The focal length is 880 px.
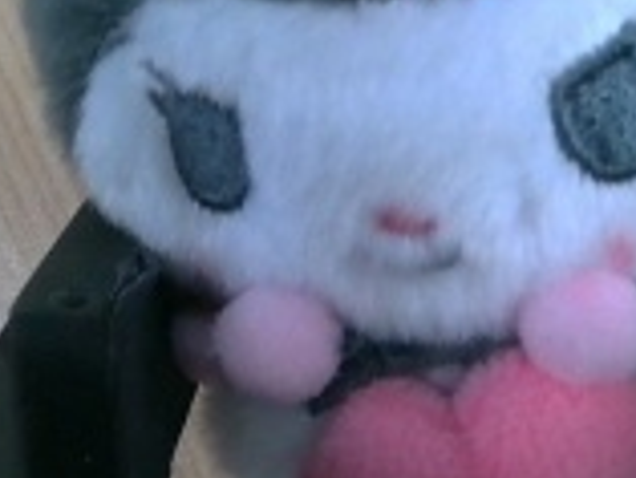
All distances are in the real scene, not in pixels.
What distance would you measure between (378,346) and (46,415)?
0.028 meters

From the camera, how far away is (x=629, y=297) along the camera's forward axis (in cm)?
7.1

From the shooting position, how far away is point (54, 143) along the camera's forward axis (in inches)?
4.47

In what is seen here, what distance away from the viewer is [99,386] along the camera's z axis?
0.240ft

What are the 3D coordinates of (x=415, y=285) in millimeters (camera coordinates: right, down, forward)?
(8, 4, 71)

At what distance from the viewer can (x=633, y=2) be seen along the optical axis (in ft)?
0.207

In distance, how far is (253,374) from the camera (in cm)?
7.5

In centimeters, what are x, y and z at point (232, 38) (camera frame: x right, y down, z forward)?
(-0.7, -1.6, 6.8)

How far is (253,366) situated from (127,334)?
11 millimetres

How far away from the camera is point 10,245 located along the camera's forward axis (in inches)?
4.61

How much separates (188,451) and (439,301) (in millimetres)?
57

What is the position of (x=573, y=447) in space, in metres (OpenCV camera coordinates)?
(0.020, 0.016, 0.069)

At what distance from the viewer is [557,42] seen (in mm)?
64

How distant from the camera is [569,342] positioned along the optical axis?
7.0 cm

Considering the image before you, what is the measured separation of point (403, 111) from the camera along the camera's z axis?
0.066m

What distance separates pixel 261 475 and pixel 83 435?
1.6 cm
